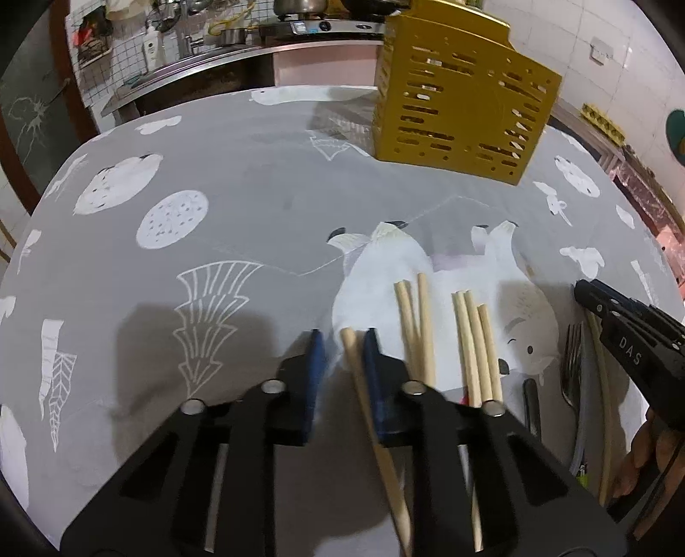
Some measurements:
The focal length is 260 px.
Along the camera's viewing axis, point (263, 314) is 13.0 centimetres out.
The straight-line distance between point (318, 415) and point (263, 314) is 5.7 centimetres.
As the crow flies, point (393, 256) to point (214, 181) is 15.0 centimetres.
The real-world distance between point (514, 84) and point (389, 407) is approximately 23.5 centimetres.
